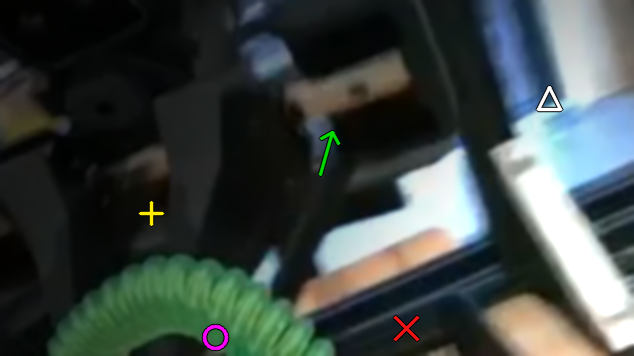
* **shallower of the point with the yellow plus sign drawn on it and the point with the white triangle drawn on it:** point with the yellow plus sign drawn on it
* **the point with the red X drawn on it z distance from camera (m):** 0.510
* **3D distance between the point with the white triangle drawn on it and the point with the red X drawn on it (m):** 3.083
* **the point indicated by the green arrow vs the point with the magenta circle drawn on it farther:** point indicated by the green arrow
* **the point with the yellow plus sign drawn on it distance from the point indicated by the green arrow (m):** 0.066
